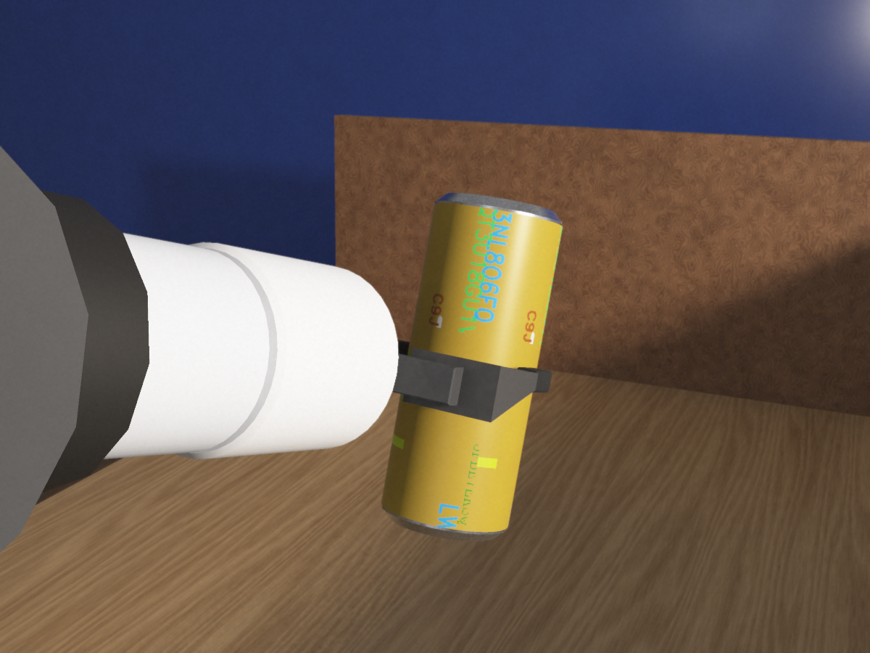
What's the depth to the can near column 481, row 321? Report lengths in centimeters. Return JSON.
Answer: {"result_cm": 38.6}
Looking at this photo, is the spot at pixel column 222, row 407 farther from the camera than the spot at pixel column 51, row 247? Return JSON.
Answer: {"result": true}
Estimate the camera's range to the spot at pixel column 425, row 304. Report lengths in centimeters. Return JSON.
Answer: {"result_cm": 39.9}
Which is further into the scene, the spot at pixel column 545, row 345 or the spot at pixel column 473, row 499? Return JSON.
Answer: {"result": "spot at pixel column 545, row 345"}
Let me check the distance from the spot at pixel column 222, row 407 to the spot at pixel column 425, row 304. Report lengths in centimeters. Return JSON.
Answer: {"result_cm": 16.6}
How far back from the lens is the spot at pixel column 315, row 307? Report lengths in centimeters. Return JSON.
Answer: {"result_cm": 27.0}
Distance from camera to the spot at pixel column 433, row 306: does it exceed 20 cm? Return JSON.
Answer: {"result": true}
